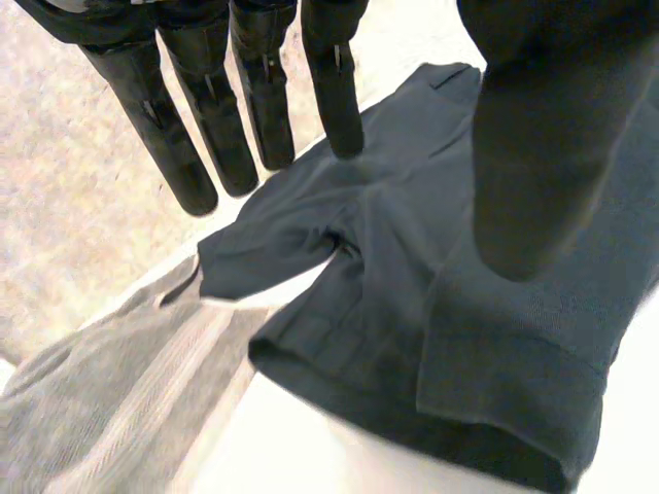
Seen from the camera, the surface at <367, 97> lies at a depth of 0.779 meters.
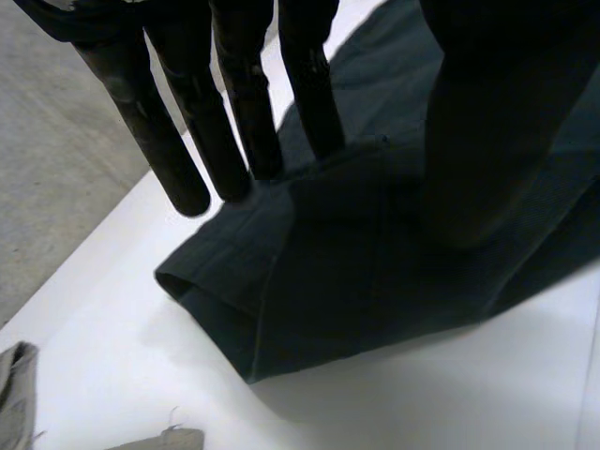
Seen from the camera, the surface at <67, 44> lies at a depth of 0.465 meters.
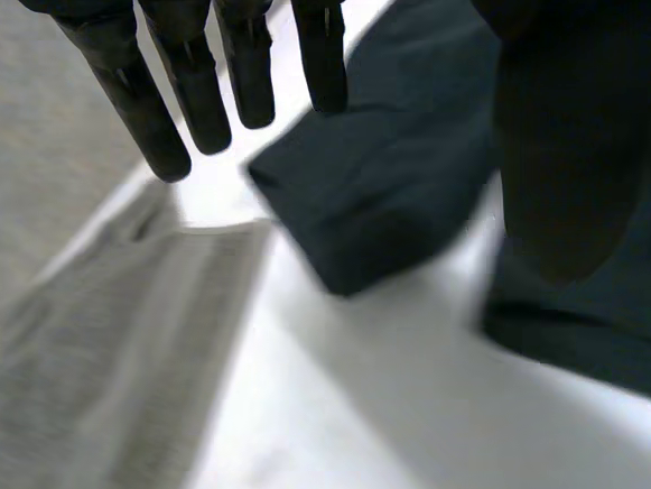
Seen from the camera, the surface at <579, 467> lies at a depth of 0.171 meters.
